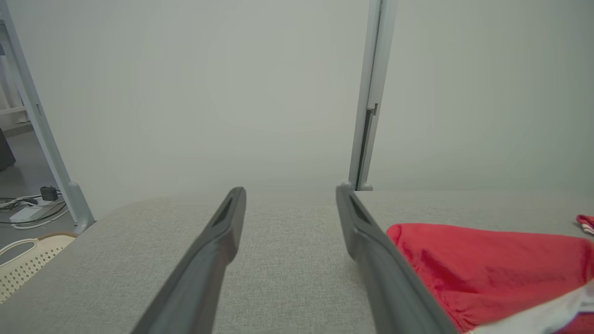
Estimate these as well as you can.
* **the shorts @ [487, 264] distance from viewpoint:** 21.2 cm
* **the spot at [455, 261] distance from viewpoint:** 21.4 cm
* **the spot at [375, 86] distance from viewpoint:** 66.4 cm
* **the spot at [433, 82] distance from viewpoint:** 65.6 cm
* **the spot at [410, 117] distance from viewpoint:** 70.0 cm
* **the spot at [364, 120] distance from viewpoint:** 71.8 cm
